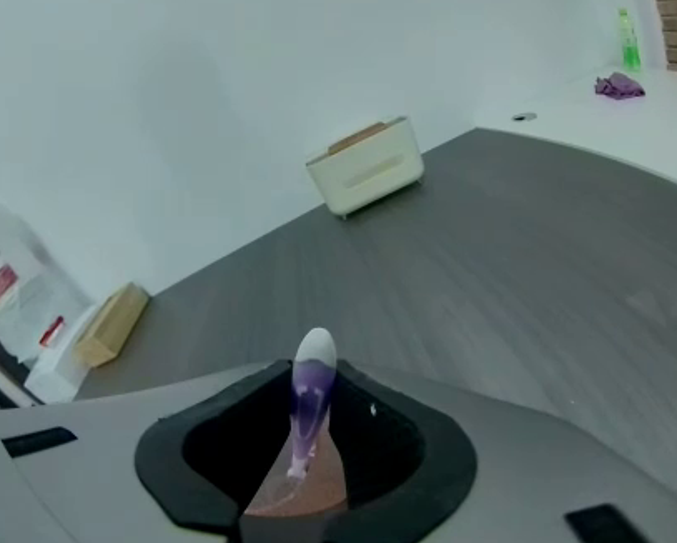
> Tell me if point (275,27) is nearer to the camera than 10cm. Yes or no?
No.
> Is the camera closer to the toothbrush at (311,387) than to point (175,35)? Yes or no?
Yes.
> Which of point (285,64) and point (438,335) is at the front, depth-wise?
Point (438,335).
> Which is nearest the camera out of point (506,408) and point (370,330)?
Point (506,408).
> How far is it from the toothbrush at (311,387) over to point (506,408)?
16.5cm.
